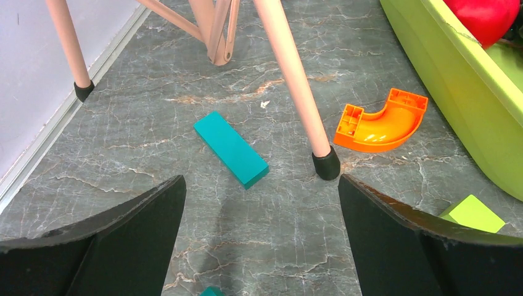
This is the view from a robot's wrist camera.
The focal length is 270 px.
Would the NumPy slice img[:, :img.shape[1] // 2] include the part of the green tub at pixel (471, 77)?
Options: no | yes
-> no
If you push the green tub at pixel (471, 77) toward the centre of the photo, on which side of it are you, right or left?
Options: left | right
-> right
